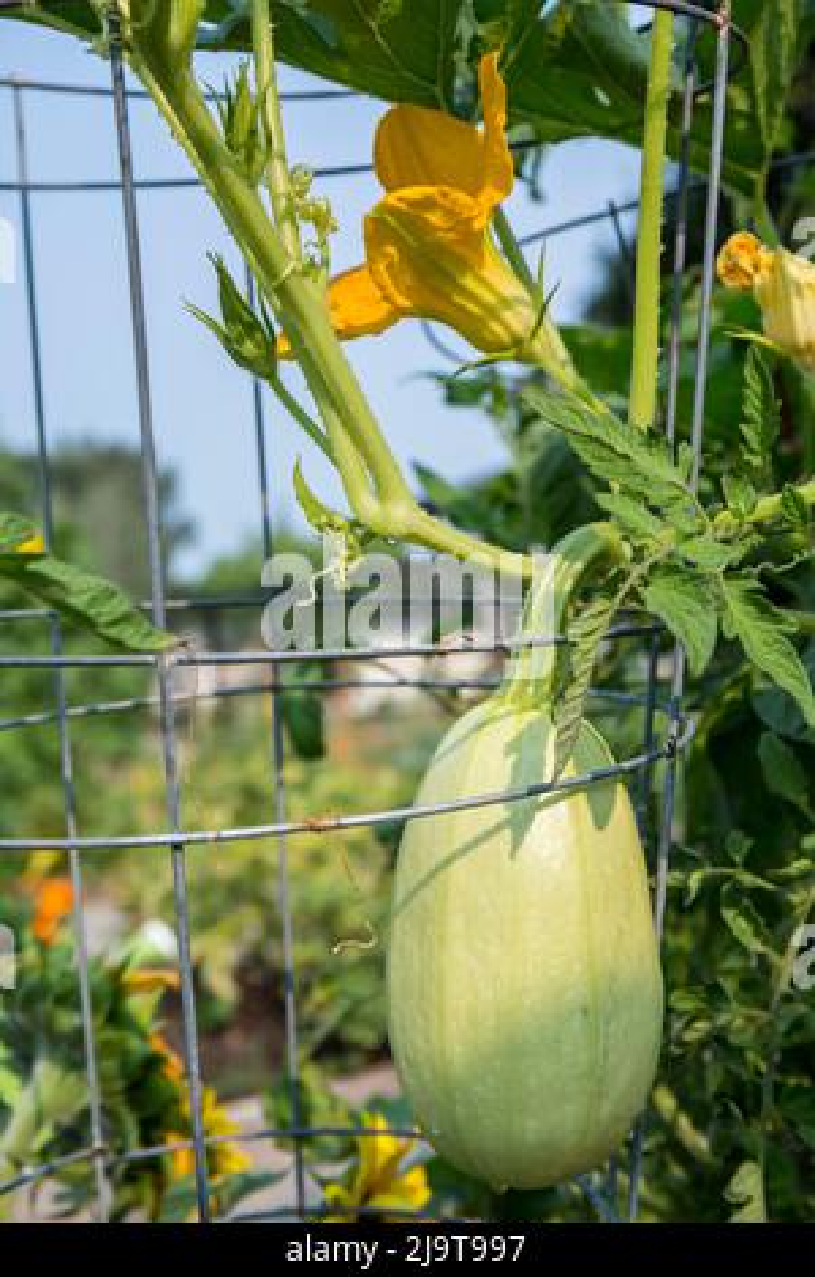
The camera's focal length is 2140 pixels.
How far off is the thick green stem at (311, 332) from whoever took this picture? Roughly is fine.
roughly 0.93 m
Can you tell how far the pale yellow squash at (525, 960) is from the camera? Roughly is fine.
roughly 0.90 m
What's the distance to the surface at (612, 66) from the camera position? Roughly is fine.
roughly 1.11 m
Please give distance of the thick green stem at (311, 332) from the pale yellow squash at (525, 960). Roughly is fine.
roughly 0.29 m
